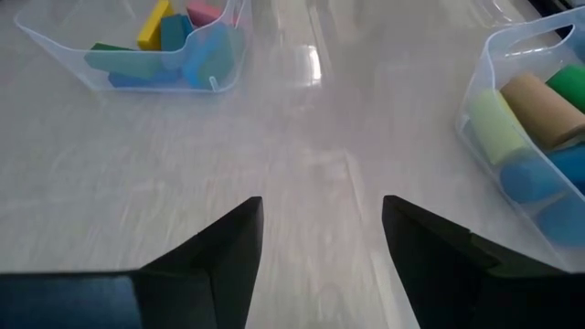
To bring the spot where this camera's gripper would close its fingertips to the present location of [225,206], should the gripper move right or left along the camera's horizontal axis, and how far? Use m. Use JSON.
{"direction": "left", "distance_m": 0.066}

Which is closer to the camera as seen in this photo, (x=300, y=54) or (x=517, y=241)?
(x=517, y=241)

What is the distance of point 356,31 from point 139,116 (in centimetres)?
26.5

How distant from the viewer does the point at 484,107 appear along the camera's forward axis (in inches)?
8.96

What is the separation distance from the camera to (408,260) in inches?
3.41

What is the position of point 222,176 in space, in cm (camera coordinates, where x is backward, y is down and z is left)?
(-26.3, 1.0, 6.2)

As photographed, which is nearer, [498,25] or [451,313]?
[451,313]

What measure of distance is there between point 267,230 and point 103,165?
17.1cm

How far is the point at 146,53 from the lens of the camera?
0.27m

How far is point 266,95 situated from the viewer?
0.31m

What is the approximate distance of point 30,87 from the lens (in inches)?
13.50

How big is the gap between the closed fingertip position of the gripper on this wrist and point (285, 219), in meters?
0.13

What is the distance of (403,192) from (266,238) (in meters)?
0.12

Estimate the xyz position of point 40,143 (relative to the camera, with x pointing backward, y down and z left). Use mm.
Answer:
(-297, -22, 254)

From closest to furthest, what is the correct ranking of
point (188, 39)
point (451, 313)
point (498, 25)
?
1. point (451, 313)
2. point (188, 39)
3. point (498, 25)

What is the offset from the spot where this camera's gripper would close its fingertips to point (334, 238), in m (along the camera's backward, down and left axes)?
(-0.119, 0.038, -0.022)

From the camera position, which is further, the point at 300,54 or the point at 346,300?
the point at 300,54

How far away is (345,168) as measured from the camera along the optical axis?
0.849ft

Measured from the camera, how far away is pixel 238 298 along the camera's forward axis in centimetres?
7.7

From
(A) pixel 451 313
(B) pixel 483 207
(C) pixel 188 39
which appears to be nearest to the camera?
(A) pixel 451 313

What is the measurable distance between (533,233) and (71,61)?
0.43m

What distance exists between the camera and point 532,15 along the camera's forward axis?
34.7 cm

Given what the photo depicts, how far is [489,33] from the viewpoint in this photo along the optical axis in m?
0.34

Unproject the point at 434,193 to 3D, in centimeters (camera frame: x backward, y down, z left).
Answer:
(-24.2, 2.3, -11.6)

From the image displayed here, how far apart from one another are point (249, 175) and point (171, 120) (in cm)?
10.8

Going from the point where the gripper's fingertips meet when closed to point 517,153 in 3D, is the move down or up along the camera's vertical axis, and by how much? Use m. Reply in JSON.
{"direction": "up", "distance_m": 0.027}

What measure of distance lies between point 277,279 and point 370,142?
143 mm
